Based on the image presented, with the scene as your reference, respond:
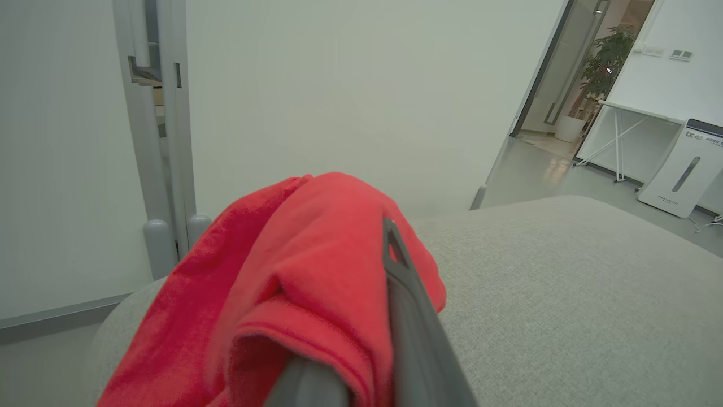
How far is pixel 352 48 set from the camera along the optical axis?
1.627ft

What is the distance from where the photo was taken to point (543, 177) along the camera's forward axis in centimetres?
223.0

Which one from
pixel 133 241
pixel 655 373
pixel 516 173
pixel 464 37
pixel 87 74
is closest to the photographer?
pixel 655 373

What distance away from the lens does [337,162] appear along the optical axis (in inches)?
23.83

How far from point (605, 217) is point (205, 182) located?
761mm

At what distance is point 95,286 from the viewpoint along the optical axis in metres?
0.47

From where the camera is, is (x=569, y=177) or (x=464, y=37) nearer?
(x=464, y=37)

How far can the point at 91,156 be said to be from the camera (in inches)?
14.85

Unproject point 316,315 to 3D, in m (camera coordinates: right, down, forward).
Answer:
(-0.010, 0.025, 0.061)

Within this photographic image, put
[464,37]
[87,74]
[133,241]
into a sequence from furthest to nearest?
[464,37]
[133,241]
[87,74]

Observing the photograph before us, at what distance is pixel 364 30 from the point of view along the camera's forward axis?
0.49 metres

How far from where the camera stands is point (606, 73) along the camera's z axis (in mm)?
3314

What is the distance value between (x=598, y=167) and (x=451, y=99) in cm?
292.2

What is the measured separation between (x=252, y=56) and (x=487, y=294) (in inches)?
17.99

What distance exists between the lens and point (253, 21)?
0.40m

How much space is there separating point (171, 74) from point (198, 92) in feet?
0.13

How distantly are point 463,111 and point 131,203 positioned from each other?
2.472ft

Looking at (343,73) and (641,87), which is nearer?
(343,73)

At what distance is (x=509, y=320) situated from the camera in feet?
0.78

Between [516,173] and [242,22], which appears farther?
[516,173]

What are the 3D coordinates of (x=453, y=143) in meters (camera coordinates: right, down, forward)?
(0.260, -0.167, 0.783)

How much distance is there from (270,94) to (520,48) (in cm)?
68.2

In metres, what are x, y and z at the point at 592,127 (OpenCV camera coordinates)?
(2.329, -0.753, 2.716)
